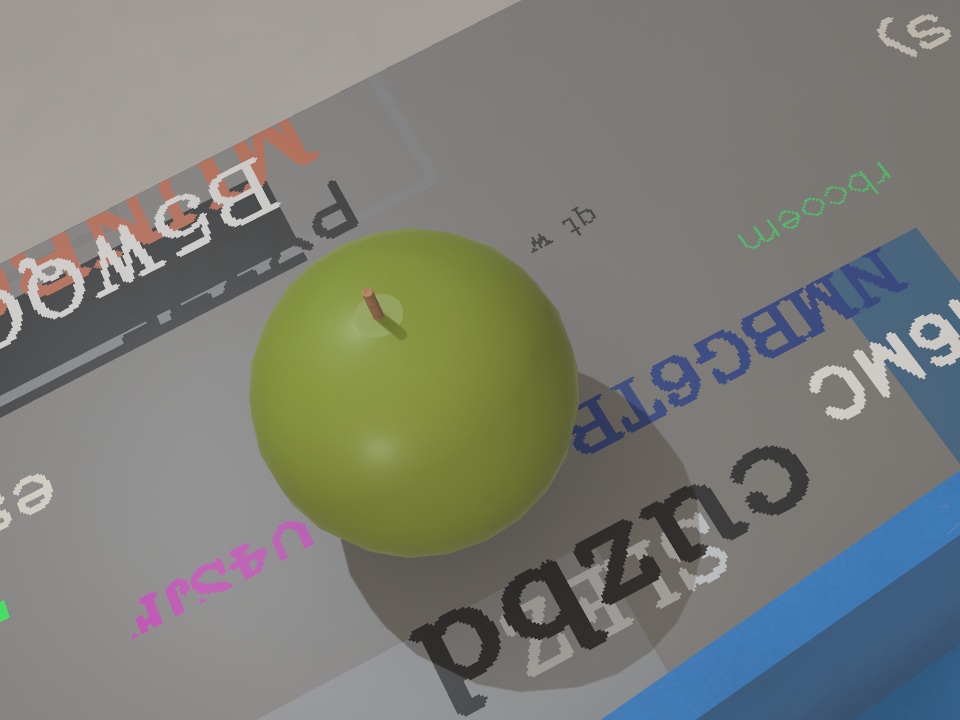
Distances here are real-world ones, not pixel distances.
<question>How far are the point at x=896, y=531 and the point at x=504, y=245 from each other?</question>
<answer>I'd say 17.2 cm.</answer>
<question>What's the camera's distance to the point at x=860, y=529?</question>
<answer>The point at x=860, y=529 sits about 39.9 cm away.</answer>
<question>camera to the point at x=896, y=531 distance pls</question>
<answer>The depth is 31.8 cm.</answer>
<question>Kindly provide the distance between the point at x=239, y=17 and the point at x=169, y=488.</question>
<answer>My estimate is 118.6 cm.</answer>
